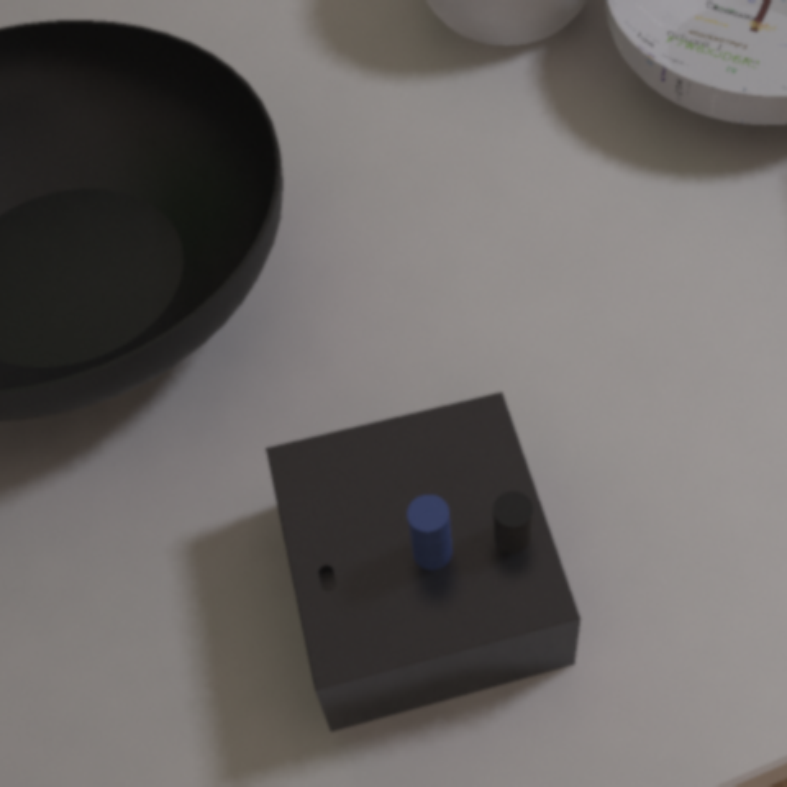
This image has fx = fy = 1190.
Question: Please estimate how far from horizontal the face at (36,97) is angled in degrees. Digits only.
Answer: 47

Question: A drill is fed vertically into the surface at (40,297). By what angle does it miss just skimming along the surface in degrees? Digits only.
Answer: 90

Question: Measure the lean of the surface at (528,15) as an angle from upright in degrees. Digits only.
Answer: 14

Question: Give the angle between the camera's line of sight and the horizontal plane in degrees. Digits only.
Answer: 56

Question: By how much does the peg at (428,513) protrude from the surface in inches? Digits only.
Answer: 1

